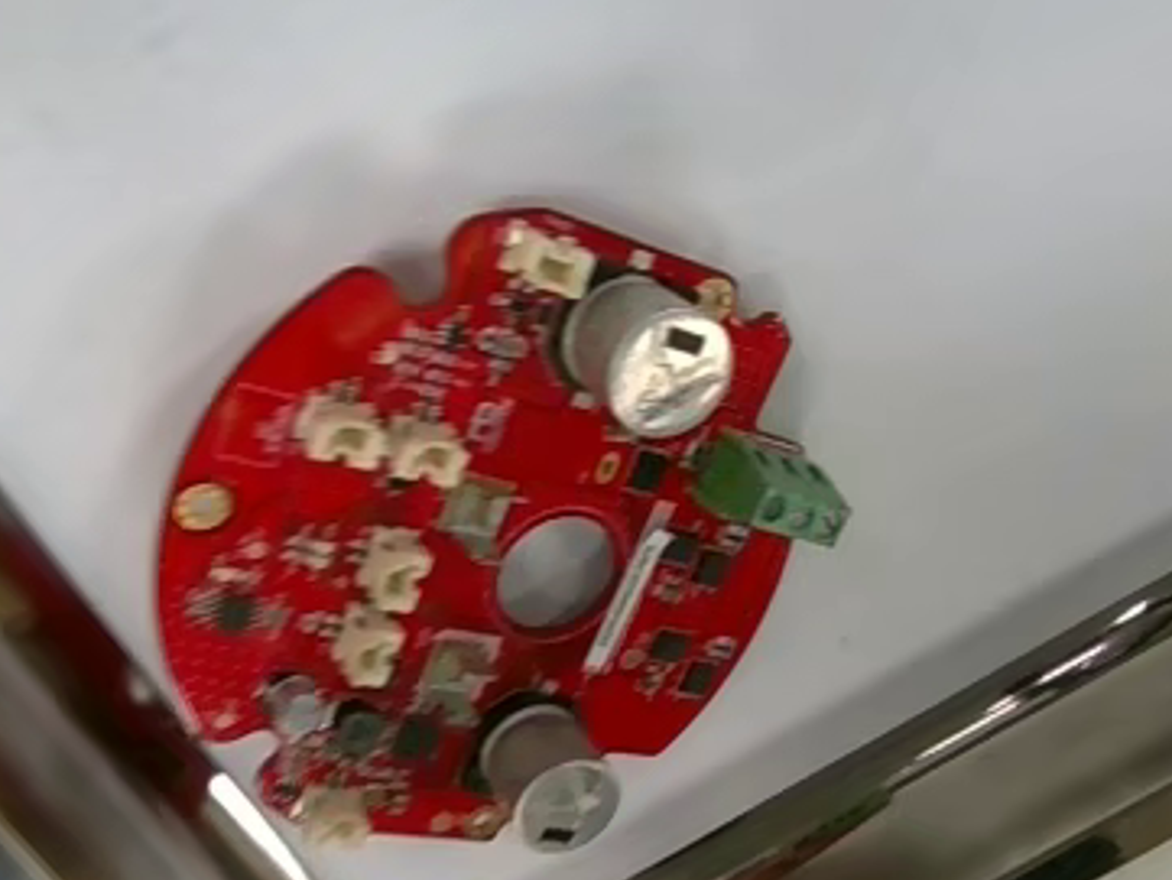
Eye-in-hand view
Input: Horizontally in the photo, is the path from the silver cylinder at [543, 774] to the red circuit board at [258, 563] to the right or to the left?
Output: left
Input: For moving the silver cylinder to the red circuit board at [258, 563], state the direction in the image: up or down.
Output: up
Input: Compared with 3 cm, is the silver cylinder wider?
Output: no
